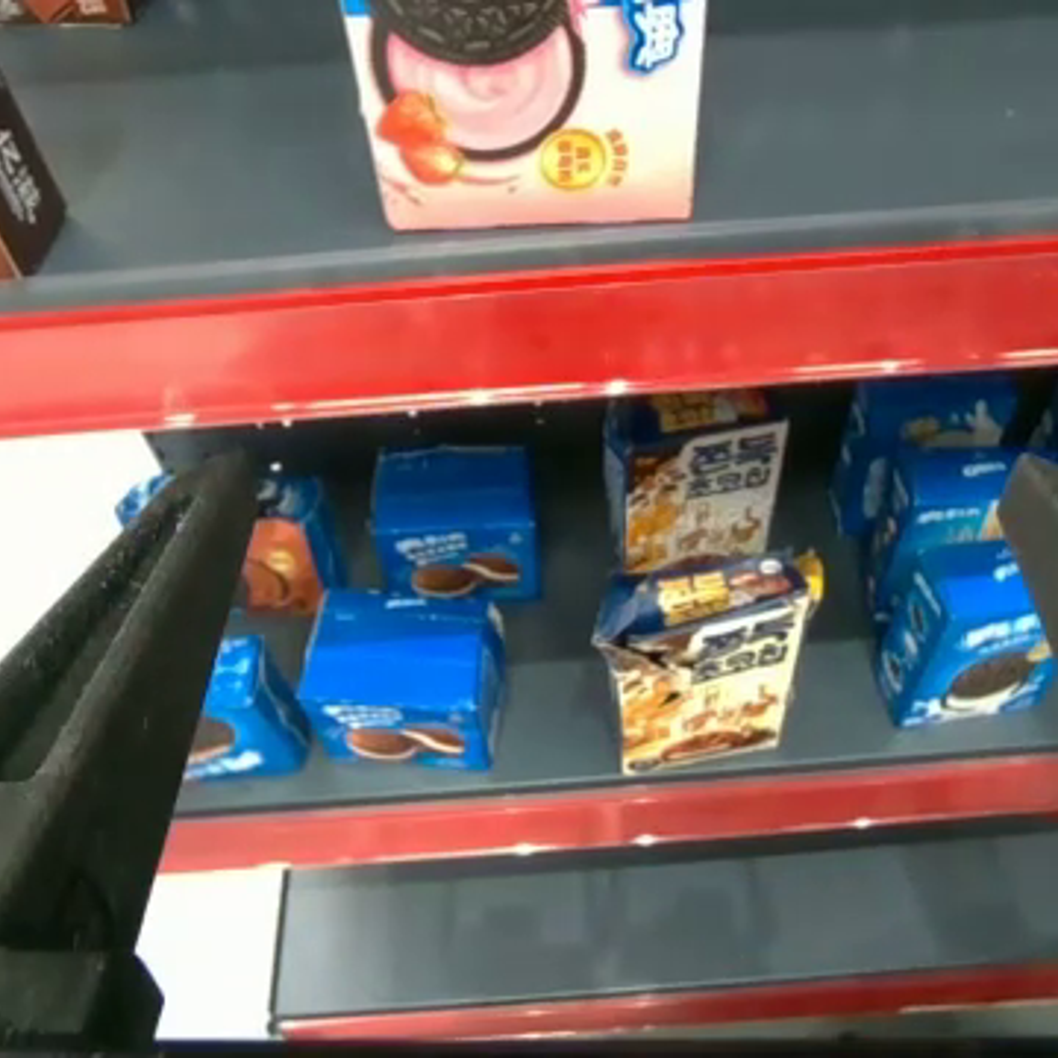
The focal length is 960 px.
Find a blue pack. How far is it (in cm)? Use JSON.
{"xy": [407, 656], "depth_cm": 56.0}
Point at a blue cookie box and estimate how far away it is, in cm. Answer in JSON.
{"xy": [968, 401], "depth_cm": 60.8}
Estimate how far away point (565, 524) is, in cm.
70.8
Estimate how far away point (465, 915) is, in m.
0.95
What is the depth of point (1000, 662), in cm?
56.5
